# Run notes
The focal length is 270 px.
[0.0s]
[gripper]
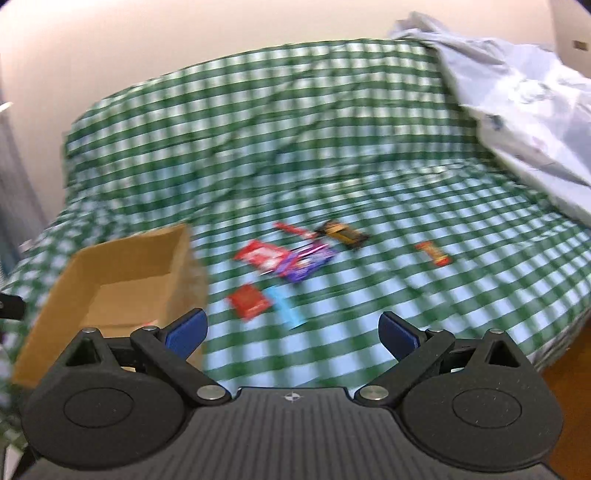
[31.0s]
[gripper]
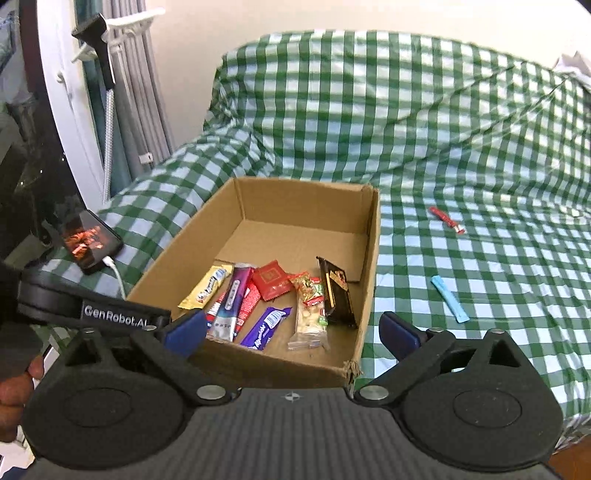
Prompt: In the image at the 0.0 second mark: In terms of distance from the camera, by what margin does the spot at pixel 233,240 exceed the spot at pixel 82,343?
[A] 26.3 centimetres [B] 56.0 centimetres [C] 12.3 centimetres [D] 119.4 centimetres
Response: [B]

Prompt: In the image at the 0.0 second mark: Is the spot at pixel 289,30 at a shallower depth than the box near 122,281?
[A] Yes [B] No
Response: [B]

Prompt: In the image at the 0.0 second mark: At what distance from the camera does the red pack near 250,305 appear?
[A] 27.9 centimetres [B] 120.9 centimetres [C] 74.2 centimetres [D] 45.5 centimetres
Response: [D]

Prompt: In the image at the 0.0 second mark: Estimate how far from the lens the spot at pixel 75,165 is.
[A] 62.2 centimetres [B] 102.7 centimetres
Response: [A]

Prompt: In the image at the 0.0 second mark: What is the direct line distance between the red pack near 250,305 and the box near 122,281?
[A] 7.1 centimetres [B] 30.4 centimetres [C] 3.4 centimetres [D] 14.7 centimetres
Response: [B]

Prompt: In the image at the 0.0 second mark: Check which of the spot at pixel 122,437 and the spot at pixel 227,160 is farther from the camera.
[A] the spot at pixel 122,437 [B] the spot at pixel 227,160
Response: [B]

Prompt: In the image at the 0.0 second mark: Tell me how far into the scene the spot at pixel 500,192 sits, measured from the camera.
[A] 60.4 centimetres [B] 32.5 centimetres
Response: [A]

